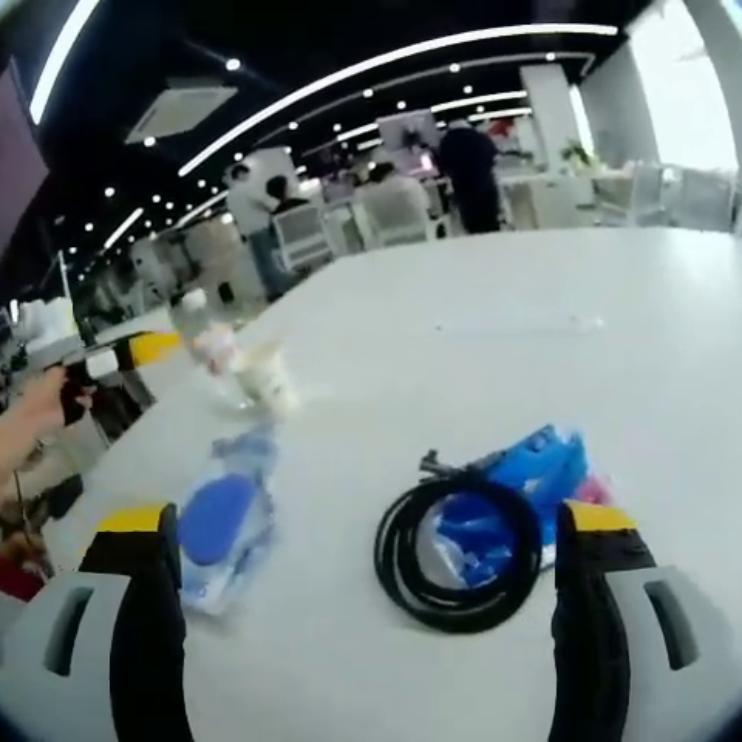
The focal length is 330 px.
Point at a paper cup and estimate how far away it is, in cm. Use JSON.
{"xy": [258, 370], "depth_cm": 36.1}
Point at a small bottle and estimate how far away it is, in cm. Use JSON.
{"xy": [207, 336], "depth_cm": 38.9}
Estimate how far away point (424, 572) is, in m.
0.17
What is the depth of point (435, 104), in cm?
416.4
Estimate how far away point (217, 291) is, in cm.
477.0
